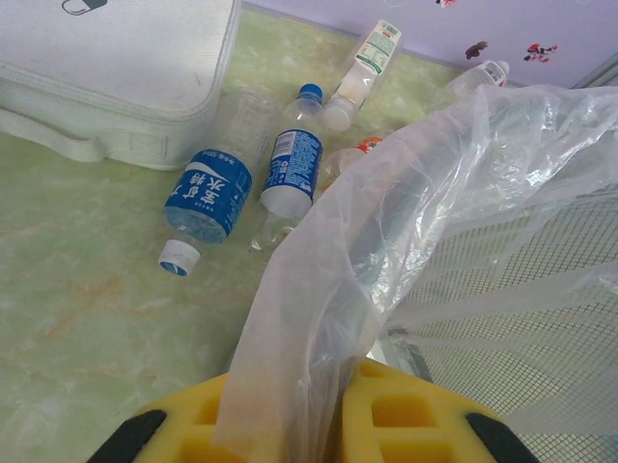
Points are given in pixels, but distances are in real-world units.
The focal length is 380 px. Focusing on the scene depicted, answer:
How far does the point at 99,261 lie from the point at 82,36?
7.55 inches

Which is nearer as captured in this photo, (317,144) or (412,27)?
(317,144)

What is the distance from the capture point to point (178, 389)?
31.5 centimetres

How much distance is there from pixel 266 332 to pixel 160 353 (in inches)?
11.35

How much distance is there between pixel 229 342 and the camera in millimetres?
346

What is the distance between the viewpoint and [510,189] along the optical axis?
127 mm

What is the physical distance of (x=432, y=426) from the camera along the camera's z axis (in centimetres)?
5.9

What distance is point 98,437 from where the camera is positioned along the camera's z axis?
0.925 feet

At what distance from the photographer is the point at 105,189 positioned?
360 millimetres

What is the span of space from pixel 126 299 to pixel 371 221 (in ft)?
0.987

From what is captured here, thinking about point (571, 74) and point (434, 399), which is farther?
point (571, 74)

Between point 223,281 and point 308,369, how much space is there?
313mm

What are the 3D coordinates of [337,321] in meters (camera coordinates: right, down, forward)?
(0.006, 0.018, 0.075)

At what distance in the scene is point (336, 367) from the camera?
70 millimetres

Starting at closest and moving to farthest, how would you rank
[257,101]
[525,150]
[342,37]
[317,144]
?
[525,150] < [317,144] < [257,101] < [342,37]

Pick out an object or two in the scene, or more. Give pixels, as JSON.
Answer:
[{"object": "clear liner", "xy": [318, 289]}]

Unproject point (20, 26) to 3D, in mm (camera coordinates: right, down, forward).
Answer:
(-227, -161, 297)

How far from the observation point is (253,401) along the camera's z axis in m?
0.062
